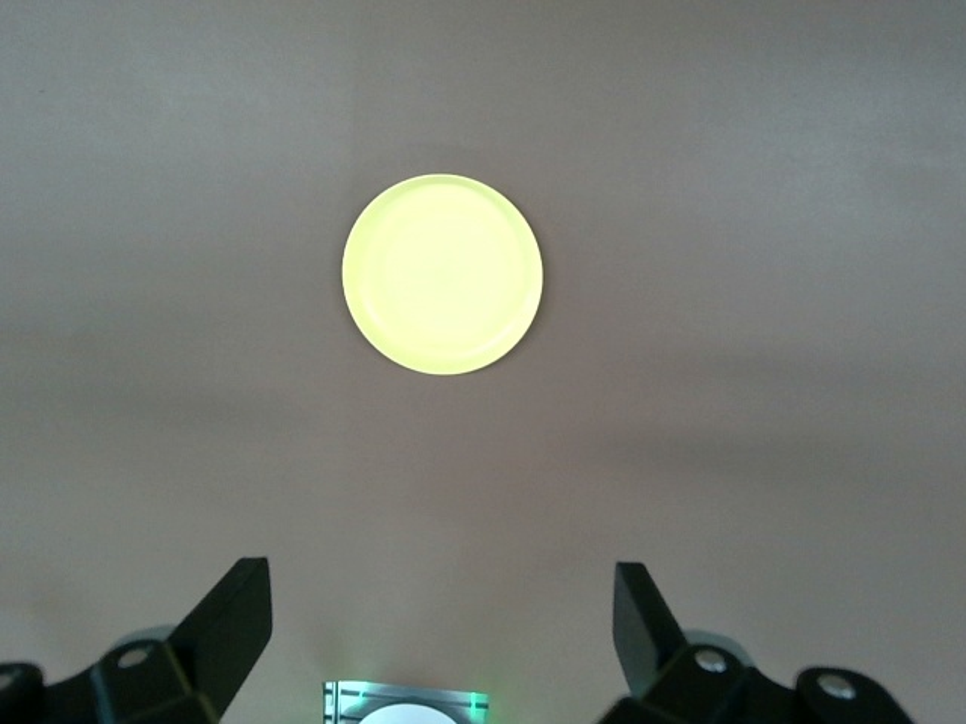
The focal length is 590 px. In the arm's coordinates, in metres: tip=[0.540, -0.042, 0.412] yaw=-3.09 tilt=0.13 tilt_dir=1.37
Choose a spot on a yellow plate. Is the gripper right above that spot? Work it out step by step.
Yellow plate: pixel (441, 260)
Going straight down, the gripper lands at: (485, 323)
Gap right in the image ≈ -0.040 m
Gap up in the image ≈ 0.061 m
Image right, in the arm's axes = (cos(yaw), sin(yaw)) = (cos(-3.09), sin(-3.09)) = (-0.999, -0.052)
Image up, in the arm's axes = (-sin(yaw), cos(yaw)) = (0.052, -0.999)
Move = gap right * image right + gap up * image up = -0.040 * (-0.999, -0.052) + 0.061 * (0.052, -0.999) = (0.043, -0.059) m
New position = tip + move = (0.540, -0.042) + (0.043, -0.059) = (0.583, -0.101) m
Length of the move = sqrt(0.043^2 + (-0.059)^2) = 0.073 m
Lined up (within 0.02 m)? 0.073 >= 0.02, so no
